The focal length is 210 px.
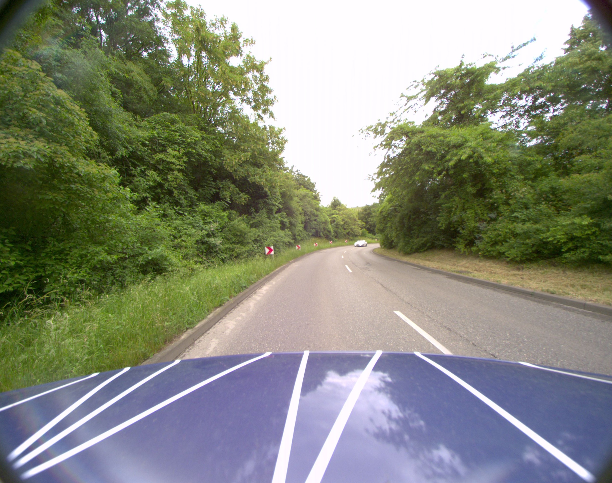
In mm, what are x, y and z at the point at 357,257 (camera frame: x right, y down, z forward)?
(4798, 1300, 20438)

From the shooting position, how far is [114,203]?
4279mm

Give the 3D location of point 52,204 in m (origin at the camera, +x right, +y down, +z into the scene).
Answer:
(-3.64, -0.56, 3.07)

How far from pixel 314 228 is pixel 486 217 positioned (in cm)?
3437

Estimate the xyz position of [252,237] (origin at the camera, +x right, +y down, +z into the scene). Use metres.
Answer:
(-3.24, -0.39, 12.61)

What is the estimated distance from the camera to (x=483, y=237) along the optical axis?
9.41 m

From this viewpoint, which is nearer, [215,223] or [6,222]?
[6,222]

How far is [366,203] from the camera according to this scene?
256 feet

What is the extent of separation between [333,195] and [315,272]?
178ft

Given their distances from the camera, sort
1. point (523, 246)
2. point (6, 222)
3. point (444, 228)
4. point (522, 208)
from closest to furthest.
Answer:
point (6, 222) → point (523, 246) → point (522, 208) → point (444, 228)

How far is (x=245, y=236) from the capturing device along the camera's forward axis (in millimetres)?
11733

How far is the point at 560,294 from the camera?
5.37m

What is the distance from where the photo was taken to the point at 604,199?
5.34 m

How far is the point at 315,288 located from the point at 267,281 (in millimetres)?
2138

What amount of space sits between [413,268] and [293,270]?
676 centimetres

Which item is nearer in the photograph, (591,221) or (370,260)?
(591,221)

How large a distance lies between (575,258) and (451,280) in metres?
3.14

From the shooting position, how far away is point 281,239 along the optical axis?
50.3ft

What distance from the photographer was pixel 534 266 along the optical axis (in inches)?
297

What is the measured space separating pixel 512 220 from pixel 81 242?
13743 millimetres

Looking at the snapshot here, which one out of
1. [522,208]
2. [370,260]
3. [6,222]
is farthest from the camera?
[370,260]

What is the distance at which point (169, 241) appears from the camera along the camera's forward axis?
750 cm
